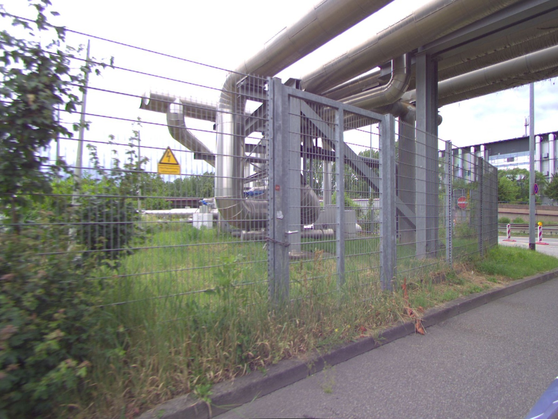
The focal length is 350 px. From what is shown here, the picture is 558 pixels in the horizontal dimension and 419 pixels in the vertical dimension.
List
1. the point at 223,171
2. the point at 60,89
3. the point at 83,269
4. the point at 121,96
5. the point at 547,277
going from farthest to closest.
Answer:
1. the point at 547,277
2. the point at 83,269
3. the point at 223,171
4. the point at 121,96
5. the point at 60,89

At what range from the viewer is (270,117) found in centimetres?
350

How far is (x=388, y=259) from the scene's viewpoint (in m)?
7.48

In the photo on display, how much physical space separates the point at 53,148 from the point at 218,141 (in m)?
1.28

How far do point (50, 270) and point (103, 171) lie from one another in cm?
540

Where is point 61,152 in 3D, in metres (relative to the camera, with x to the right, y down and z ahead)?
(-1.63, -0.41, 2.65)

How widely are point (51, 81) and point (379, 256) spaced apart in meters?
7.13

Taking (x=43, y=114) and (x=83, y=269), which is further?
(x=83, y=269)

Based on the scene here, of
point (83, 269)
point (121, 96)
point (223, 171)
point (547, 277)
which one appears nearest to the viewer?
point (121, 96)

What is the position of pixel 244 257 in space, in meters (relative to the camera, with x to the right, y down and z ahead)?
(-0.81, 1.09, 8.18)

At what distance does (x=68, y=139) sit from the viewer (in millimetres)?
2574

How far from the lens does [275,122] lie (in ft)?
11.8

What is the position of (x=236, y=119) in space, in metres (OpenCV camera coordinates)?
(-0.42, -0.86, 3.44)

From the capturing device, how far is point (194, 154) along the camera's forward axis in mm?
3068

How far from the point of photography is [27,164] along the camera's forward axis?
2.68 metres

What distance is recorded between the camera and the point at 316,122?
4.08m

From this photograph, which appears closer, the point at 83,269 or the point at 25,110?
the point at 25,110

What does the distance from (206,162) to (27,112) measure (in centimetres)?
129

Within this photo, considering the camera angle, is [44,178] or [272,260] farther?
[272,260]

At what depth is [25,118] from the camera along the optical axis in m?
2.36

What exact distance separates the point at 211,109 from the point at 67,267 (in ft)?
20.6

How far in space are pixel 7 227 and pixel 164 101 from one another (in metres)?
1.44

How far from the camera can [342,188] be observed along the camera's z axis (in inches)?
169
